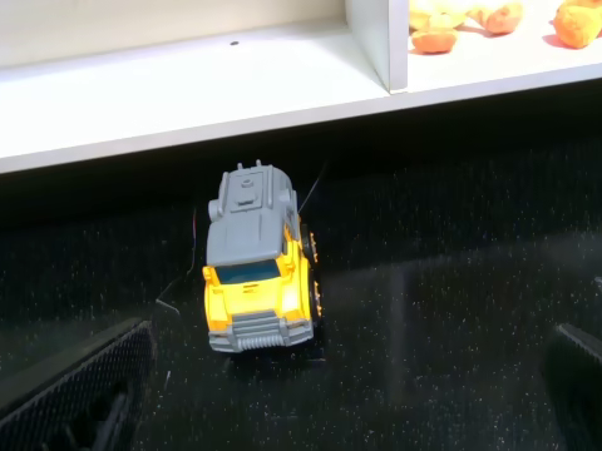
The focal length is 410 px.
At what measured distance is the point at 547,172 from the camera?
0.333m

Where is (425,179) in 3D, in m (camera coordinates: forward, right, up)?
(0.347, 0.109, 0.040)

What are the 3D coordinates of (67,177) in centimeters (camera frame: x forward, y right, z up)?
(42.7, -23.8, 4.9)

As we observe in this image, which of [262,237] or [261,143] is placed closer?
[262,237]

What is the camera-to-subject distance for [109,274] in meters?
0.311

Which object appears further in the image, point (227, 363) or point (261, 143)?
point (261, 143)

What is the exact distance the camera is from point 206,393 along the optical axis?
0.228m

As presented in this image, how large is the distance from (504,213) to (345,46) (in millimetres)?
192

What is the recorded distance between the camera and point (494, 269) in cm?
26.4

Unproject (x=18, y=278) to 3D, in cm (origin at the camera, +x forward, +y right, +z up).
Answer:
(32.3, -21.7, -4.1)

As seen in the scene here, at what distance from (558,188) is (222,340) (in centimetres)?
28.2

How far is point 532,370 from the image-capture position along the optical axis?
0.208 m

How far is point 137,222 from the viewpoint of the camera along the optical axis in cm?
35.6

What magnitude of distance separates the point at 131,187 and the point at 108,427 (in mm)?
343

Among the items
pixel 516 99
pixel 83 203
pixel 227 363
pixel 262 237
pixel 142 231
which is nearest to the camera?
pixel 262 237

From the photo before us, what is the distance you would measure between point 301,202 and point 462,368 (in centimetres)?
18.5

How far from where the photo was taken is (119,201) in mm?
384

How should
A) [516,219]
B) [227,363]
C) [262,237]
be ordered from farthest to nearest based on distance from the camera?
[516,219] > [227,363] > [262,237]

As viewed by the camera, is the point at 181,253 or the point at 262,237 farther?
the point at 181,253

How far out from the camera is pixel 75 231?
358 mm

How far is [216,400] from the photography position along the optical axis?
22.4 cm

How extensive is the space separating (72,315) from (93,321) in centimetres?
1.9

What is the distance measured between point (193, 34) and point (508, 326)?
0.385 meters
